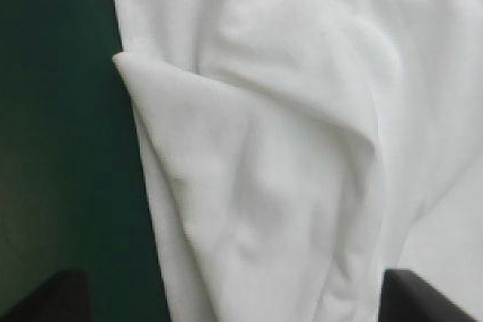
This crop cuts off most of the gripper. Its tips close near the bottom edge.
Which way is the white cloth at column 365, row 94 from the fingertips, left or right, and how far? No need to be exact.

In the left-right direction, the white cloth is displaced from the claw by 6cm right.

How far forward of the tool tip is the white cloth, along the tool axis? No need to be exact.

Moving straight along its axis, the tool tip reaches the level of the white cloth after 15cm.

